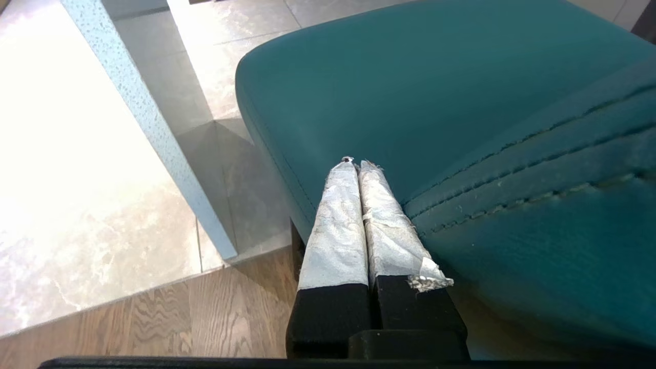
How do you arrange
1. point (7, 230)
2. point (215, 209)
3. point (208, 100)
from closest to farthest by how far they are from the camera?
point (215, 209) < point (7, 230) < point (208, 100)

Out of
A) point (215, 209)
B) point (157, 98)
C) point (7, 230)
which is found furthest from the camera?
point (7, 230)

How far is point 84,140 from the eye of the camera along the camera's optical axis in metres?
1.22

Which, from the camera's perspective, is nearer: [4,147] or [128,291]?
[128,291]

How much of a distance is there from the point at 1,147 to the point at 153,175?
0.65 meters

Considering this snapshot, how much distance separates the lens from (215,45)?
5.308 feet

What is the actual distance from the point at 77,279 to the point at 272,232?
522 millimetres

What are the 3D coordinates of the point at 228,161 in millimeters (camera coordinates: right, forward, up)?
(-335, 1107, 94)

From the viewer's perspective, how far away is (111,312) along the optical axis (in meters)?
0.80

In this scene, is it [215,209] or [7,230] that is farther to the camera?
[7,230]

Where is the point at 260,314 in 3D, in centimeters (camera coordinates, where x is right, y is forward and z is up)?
(-16.2, 78.5, -29.6)

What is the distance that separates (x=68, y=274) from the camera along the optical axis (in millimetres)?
872

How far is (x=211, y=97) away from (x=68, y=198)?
2.005 feet

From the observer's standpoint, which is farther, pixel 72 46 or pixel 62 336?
pixel 72 46

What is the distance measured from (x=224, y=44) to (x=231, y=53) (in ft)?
0.35

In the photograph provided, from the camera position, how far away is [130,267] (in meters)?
0.88

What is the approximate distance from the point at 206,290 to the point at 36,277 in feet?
1.56

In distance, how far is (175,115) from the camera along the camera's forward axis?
1.997 feet

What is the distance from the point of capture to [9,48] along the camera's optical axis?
1701 mm

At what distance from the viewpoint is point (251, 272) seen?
85.2 centimetres

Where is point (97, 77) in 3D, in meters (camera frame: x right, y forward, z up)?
(-1.048, 1.486, 0.507)

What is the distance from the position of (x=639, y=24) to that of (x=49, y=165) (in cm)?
163.6

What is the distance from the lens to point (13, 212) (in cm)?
101.0
